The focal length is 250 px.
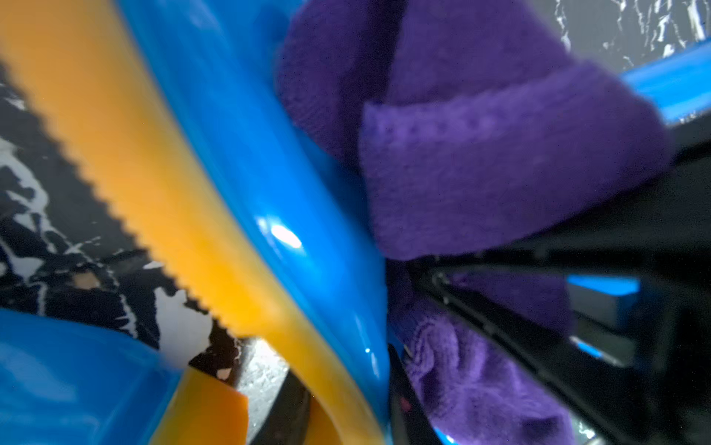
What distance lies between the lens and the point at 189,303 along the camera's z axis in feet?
0.352

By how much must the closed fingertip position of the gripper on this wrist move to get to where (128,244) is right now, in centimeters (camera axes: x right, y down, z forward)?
(-8.7, -4.0, 0.3)

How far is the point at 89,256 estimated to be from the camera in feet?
0.311

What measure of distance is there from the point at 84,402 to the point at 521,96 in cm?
12.6

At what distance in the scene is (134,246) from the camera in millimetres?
99

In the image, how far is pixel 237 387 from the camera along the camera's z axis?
0.386 feet

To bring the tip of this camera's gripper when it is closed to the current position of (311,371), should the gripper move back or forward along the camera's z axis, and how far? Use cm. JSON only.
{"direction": "back", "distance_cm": 3.7}

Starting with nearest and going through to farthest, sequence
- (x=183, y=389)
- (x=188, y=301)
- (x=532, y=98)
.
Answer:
(x=532, y=98)
(x=183, y=389)
(x=188, y=301)

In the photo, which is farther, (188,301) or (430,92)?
(188,301)

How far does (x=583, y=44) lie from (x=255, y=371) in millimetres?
268

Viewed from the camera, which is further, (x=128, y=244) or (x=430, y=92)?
(x=128, y=244)

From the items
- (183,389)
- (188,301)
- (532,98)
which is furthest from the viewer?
(188,301)

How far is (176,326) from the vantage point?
0.107m

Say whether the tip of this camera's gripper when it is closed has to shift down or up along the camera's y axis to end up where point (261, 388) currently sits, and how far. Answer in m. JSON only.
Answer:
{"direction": "down", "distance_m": 0.027}

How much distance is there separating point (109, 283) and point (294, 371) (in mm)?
89

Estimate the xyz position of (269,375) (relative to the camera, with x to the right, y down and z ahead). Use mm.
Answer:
(-38, 72, 121)

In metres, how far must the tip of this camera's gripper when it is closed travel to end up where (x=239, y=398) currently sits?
0.045

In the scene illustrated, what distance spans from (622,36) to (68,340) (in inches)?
13.02

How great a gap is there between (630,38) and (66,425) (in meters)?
0.339

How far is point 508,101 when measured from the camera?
4.8cm

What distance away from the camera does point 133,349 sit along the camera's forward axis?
0.084 metres

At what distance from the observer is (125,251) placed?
0.321 feet

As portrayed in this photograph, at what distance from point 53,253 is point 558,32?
276 millimetres

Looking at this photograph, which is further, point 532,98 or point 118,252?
point 118,252

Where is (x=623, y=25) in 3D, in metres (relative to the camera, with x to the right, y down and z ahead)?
(0.192, -0.125, 0.172)

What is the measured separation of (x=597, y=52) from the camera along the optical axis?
0.549ft

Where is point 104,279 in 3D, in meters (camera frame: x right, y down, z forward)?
(-0.095, 0.022, 0.097)
